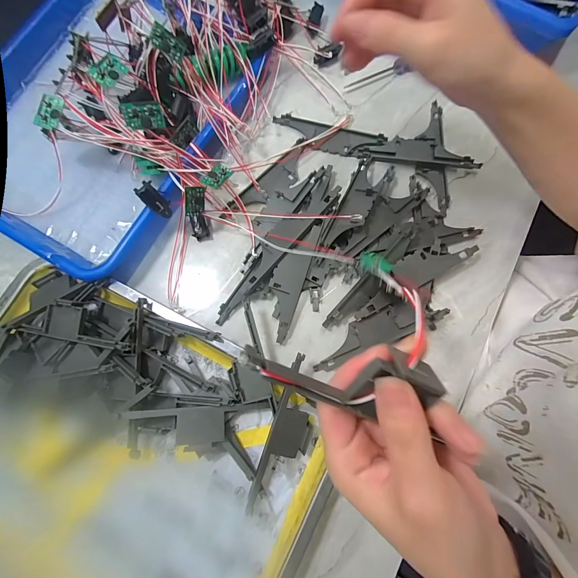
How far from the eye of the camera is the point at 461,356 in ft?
0.984

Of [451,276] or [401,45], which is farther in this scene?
[451,276]

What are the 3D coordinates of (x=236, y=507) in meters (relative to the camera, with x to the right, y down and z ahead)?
(-0.046, 0.193, 0.269)

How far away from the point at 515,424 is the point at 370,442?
0.138 m

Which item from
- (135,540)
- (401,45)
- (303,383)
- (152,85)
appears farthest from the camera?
(152,85)

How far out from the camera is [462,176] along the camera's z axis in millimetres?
335

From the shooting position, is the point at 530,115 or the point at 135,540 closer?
the point at 530,115

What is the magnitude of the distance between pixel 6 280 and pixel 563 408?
48.9 cm

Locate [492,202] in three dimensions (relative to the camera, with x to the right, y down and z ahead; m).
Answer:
(0.224, -0.095, 0.335)

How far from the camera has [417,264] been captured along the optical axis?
29.8 centimetres

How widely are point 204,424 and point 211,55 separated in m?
0.374

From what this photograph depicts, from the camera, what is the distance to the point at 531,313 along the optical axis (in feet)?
0.982

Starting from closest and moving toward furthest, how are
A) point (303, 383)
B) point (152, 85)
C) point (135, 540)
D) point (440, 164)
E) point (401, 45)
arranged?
point (303, 383) < point (401, 45) < point (135, 540) < point (152, 85) < point (440, 164)

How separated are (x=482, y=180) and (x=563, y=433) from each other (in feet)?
0.865

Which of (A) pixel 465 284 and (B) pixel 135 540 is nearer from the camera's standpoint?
(B) pixel 135 540

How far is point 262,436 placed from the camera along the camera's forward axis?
0.291 meters

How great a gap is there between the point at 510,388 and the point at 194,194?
323mm

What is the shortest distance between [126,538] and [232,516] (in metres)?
0.085

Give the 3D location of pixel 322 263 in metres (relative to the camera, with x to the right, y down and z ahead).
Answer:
(0.034, -0.025, 0.306)

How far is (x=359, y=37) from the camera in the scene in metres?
0.196

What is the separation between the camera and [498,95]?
202 millimetres

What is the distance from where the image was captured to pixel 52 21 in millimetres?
344

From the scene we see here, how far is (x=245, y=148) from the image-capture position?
0.345 meters
